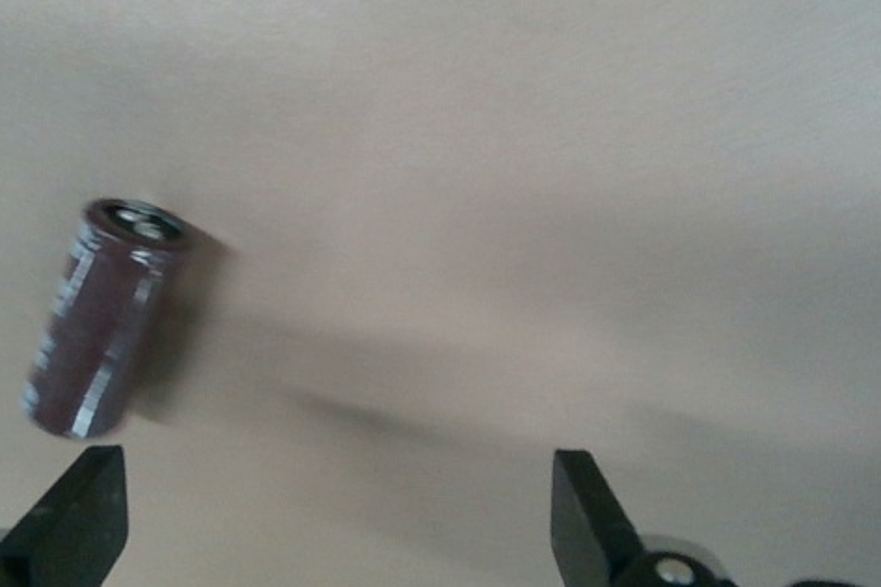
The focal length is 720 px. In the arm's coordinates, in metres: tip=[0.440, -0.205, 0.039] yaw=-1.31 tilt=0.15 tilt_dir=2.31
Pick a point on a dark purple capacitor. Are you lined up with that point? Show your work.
Dark purple capacitor: at (108, 315)
Going straight down, the gripper lands at: (369, 405)
Error right in the picture ≈ -0.064 m
Error up in the picture ≈ 0.034 m
Picture right, in the arm's axes = (cos(yaw), sin(yaw)) = (cos(-1.31), sin(-1.31)) = (0.258, -0.966)
Picture up, in the arm's axes = (-sin(yaw), cos(yaw)) = (0.966, 0.258)
Move = error right × picture right + error up × picture up = -0.064 × (0.258, -0.966) + 0.034 × (0.966, 0.258) = (0.016, 0.071) m
Target = tip + move = (0.440, -0.205) + (0.016, 0.071) = (0.456, -0.134) m
Length of the move = √(0.016² + 0.071²) = 0.073 m
Lined up (within 0.02 m)? 0.073 ≥ 0.02, so no
